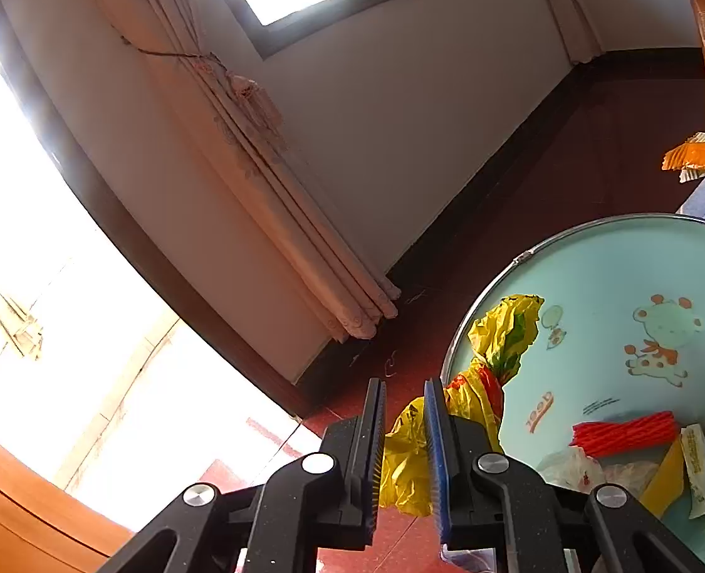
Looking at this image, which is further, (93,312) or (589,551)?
(93,312)

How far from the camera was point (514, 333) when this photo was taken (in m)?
0.140

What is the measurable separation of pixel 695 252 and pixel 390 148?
1067 mm

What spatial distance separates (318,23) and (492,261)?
0.912 meters

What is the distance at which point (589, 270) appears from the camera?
0.229 meters

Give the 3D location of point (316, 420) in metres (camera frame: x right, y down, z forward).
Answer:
(-0.113, 0.391, 1.086)

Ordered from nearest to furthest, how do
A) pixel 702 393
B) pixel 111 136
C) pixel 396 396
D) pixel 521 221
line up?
pixel 702 393 < pixel 111 136 < pixel 396 396 < pixel 521 221

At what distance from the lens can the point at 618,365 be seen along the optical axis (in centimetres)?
27.3

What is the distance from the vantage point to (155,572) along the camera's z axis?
0.049 m

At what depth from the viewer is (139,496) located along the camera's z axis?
4.458 feet

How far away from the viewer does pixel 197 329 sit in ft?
2.905

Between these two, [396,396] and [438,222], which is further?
[438,222]

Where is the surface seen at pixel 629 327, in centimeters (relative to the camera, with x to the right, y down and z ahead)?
(21.7, 3.2, 24.7)

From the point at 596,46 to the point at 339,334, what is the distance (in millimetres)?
2328

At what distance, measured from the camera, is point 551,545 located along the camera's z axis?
0.048m

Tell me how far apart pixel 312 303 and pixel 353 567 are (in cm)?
65.7

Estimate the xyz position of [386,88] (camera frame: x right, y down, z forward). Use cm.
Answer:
(9.2, -62.5, 110.2)

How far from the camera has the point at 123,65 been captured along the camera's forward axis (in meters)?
0.646

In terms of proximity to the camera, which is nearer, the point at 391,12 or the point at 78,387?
the point at 391,12

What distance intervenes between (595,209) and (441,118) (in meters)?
0.623

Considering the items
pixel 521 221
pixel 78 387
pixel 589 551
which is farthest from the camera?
pixel 78 387

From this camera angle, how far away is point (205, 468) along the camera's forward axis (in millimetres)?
1235

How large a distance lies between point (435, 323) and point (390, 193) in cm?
42.6
